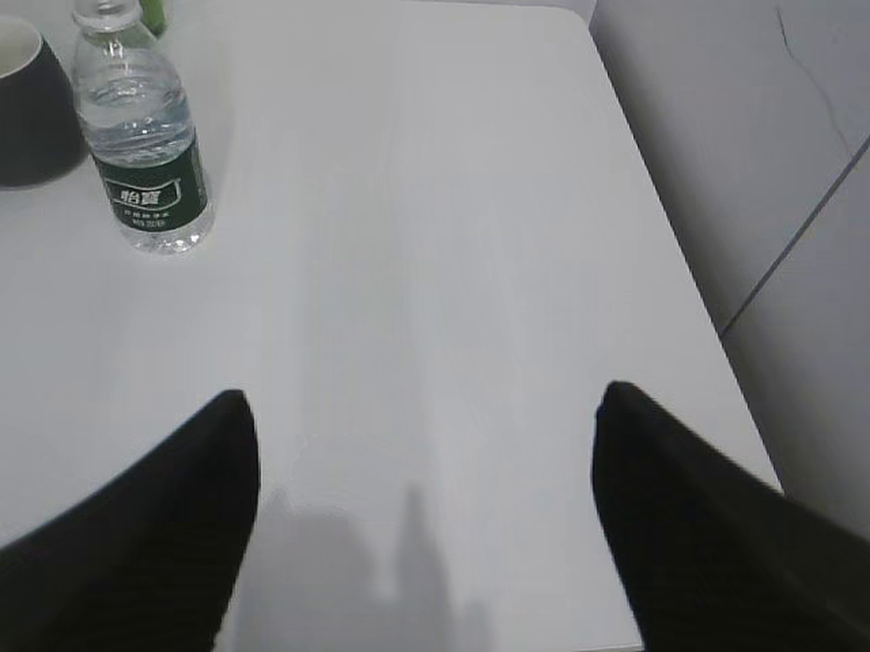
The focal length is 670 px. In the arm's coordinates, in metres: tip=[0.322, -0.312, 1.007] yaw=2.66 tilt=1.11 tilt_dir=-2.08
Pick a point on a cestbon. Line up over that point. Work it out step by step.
Cestbon: pixel (139, 131)
Where the gripper would land: below the picture
Offset right in the picture ≈ -0.140 m
Offset up in the picture ≈ 0.233 m
Picture right, in the arm's axes = (cos(yaw), sin(yaw)) = (cos(2.66), sin(2.66)) = (-0.886, 0.463)
Picture up, in the arm's axes = (-sin(yaw), cos(yaw)) = (-0.463, -0.886)
Move = offset right * picture right + offset up * picture up = -0.140 * (-0.886, 0.463) + 0.233 * (-0.463, -0.886) = (0.016, -0.271) m
Goal = tip + move = (0.322, -0.312) + (0.016, -0.271) = (0.338, -0.583) m
Distance to move = sqrt(0.016^2 + (-0.271)^2) = 0.271 m
Already lined up (within 0.02 m)? 0.271 >= 0.02, so no
